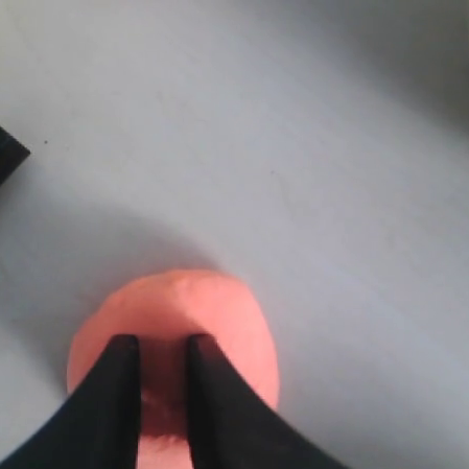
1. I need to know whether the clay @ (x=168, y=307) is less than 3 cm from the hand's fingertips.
yes
